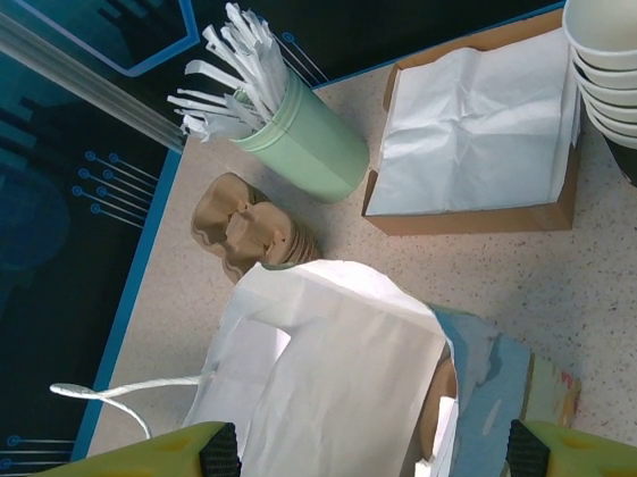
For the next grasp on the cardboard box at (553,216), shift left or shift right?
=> Right.
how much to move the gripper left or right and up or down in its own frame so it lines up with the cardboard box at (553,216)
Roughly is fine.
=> Right by 6 inches / down by 2 inches.
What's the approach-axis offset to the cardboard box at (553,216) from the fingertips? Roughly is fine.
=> About 12 inches.
